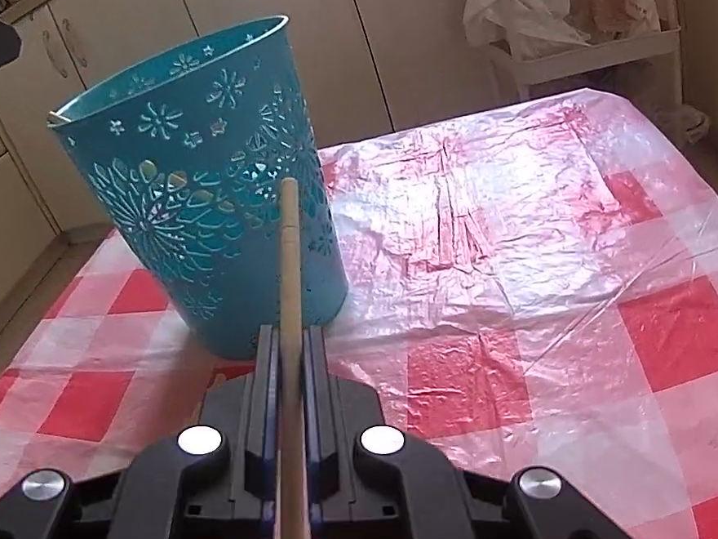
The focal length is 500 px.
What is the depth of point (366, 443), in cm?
7.6
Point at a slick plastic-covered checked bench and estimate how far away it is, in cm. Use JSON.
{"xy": [574, 327], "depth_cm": 20.8}
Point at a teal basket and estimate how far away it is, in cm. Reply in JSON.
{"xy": [207, 194], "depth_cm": 21.4}
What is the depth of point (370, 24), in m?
1.012
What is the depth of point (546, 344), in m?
0.208
